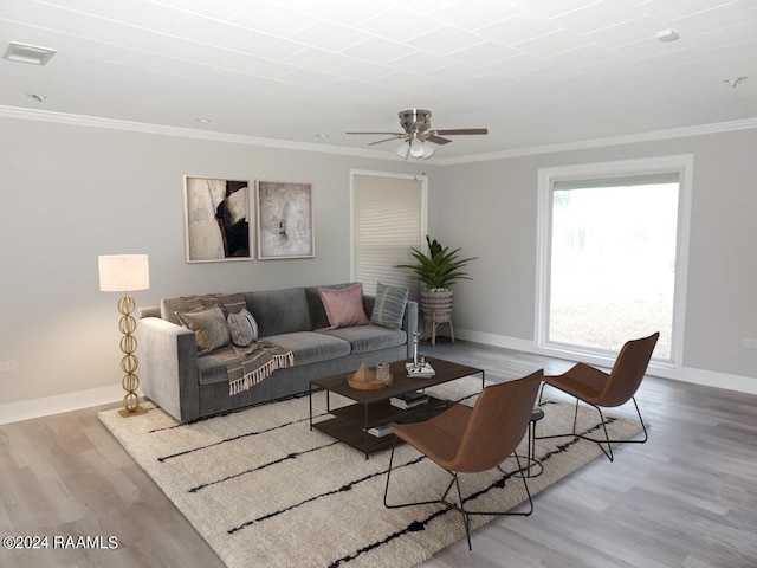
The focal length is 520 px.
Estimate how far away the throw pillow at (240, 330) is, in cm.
467.2
